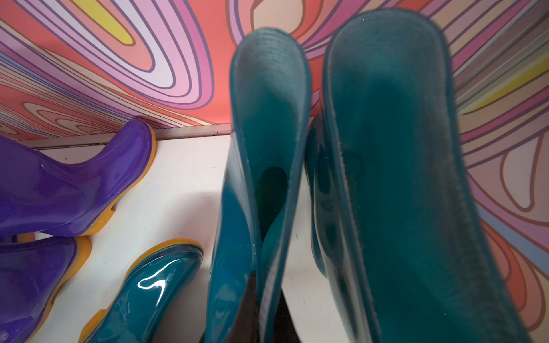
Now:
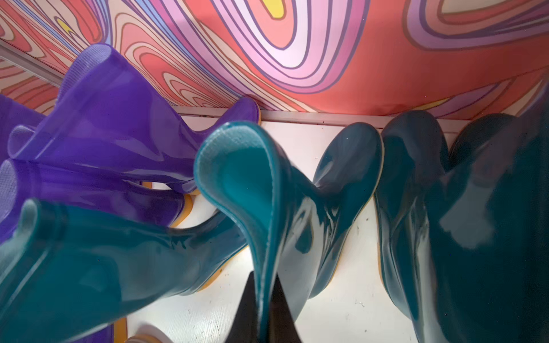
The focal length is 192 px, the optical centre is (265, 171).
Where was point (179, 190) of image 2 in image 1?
[65, 233]
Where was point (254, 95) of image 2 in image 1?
[144, 116]
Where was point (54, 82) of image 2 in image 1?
out of view
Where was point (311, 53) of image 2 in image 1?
[177, 73]
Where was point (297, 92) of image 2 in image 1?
[184, 108]
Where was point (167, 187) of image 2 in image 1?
[47, 234]
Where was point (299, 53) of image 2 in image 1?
[166, 73]
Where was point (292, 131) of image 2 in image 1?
[191, 147]
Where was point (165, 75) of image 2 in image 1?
[28, 105]
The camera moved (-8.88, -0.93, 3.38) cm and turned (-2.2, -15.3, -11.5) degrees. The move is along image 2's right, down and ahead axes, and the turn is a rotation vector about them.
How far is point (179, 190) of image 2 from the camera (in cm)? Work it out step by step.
Same point in image 1: (65, 233)
Lens distortion: small
With the camera's turn undone = (65, 233) rotated by (2.2, 15.3, 11.5) degrees = (146, 185)
Parallax in x = 146 - 179 = -33 px
Pixels from centre = 146 - 265 = -119 px
Depth = (focal length × move right - pixels from centre × move ahead) / parallax = (192 × (-8.88) - (-119) × 3.38) / (-33) = (-1704.96 - (-402.22)) / (-33) = -1302.74 / (-33) = 39.5 cm
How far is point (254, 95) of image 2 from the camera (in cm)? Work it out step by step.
Same point in image 1: (144, 116)
Lens distortion: small
With the camera's turn undone = (144, 116) rotated by (2.2, 15.3, 11.5) degrees = (217, 98)
Parallax in x = 217 - 254 = -37 px
Pixels from centre = 217 - 265 = -48 px
Depth = (focal length × move right - pixels from centre × move ahead) / parallax = (192 × (-8.88) - (-48) × 3.38) / (-37) = (-1704.96 - (-162.24)) / (-37) = -1542.72 / (-37) = 41.7 cm
